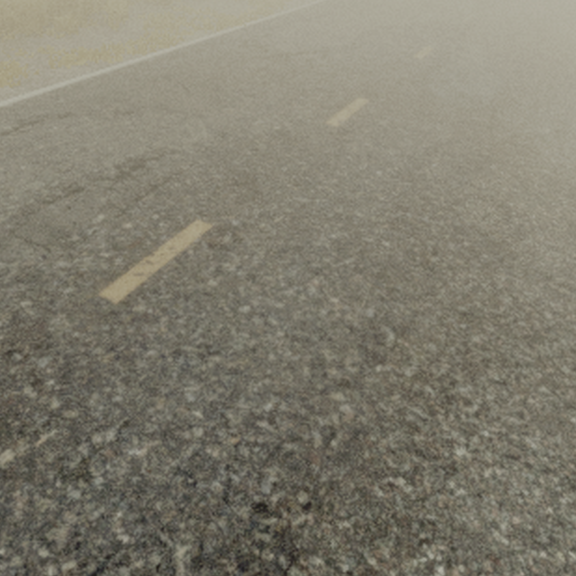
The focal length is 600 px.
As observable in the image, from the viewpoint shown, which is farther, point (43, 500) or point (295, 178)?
point (295, 178)

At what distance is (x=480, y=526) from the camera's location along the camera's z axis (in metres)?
3.52

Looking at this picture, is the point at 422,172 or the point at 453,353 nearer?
the point at 453,353

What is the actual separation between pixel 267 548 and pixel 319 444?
81 centimetres

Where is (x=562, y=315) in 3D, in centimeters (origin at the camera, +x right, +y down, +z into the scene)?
(231, 26, 562)

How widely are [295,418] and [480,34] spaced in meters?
14.1

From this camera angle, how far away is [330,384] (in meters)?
4.13

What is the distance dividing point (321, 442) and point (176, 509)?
3.41 ft

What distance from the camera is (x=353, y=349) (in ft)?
14.8

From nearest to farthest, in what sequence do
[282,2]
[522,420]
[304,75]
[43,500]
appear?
[43,500] < [522,420] < [304,75] < [282,2]

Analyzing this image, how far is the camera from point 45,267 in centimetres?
447

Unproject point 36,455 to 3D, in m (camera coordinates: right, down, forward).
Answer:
(-1.39, 0.93, 3.08)

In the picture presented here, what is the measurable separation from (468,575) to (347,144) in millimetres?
5672

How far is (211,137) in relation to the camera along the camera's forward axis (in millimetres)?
7273

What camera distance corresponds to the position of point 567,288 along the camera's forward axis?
6.06m

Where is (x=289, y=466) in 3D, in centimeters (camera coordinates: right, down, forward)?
(-1, 104, 347)

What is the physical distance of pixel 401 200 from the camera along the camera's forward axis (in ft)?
22.3

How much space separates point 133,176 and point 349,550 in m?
4.30

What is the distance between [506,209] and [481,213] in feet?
1.31

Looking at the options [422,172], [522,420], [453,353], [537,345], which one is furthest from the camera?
[422,172]

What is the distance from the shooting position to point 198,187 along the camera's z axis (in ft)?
20.0

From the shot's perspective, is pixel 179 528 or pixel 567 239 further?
pixel 567 239

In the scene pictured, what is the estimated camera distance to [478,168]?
8.06 metres
